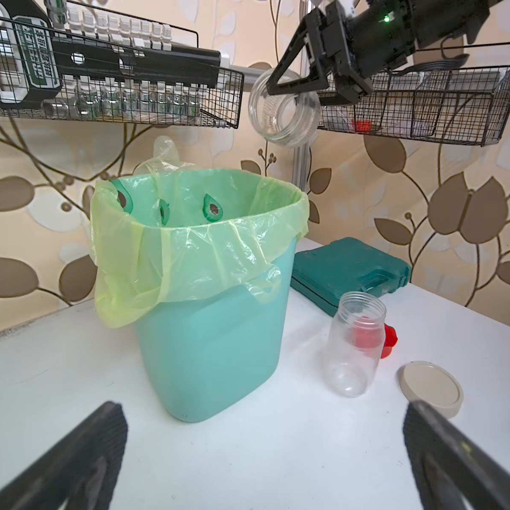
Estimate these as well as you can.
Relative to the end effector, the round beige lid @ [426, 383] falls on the right.
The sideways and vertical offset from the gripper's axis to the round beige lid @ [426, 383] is 235 mm right and 258 mm down.
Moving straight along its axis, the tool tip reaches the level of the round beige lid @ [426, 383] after 228 mm.
